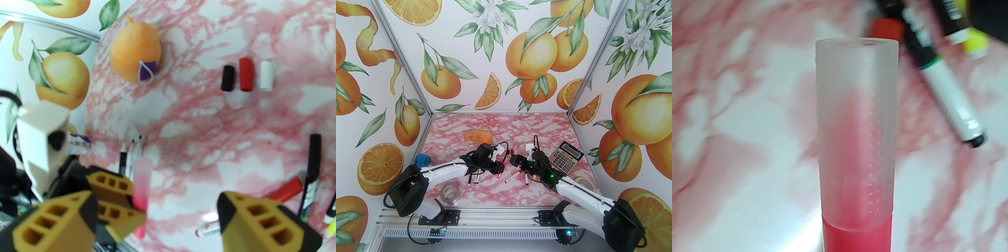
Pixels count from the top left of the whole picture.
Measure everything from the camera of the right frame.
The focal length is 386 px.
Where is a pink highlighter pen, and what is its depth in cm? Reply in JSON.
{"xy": [856, 246], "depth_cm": 7.2}
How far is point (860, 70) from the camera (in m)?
0.065
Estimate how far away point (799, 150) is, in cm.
18.4
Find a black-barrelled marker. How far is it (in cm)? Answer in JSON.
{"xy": [895, 4], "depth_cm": 21.3}
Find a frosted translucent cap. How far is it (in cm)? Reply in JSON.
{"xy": [856, 111], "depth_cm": 6.6}
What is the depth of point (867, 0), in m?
0.220
